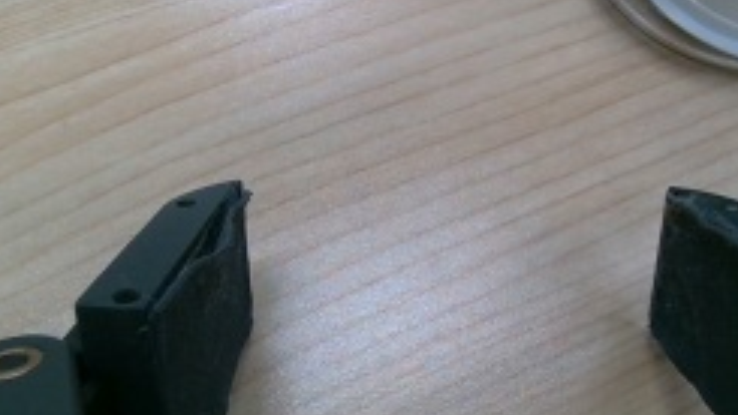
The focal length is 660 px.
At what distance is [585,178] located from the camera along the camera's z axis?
0.123 meters

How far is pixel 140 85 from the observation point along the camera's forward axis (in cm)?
13.3

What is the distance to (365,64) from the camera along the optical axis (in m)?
0.136

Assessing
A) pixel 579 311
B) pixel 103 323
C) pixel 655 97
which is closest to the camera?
pixel 103 323

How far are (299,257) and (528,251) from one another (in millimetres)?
40

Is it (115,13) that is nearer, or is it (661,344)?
(661,344)

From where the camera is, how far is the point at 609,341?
10.7 cm

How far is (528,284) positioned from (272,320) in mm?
44

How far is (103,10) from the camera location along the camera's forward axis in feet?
0.469

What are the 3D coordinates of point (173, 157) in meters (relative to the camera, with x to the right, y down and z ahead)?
(-0.037, -0.009, 0.125)

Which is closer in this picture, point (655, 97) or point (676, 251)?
point (676, 251)

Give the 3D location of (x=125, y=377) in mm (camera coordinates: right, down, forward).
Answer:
(-23, 16, 63)

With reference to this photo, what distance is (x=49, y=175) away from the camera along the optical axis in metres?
0.123

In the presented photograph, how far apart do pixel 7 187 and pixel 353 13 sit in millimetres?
77

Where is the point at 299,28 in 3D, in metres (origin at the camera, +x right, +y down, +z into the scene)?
(-0.015, -0.038, 0.141)

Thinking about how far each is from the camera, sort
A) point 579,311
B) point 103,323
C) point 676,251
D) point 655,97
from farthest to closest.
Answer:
point 655,97, point 579,311, point 676,251, point 103,323

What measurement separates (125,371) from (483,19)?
0.109m

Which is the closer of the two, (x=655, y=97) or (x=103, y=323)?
(x=103, y=323)

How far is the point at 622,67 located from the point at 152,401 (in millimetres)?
114

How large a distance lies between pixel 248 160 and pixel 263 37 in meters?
0.031

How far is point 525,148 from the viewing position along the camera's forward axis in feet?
0.414

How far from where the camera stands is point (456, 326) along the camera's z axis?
10.9 centimetres

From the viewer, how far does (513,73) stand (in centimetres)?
13.5
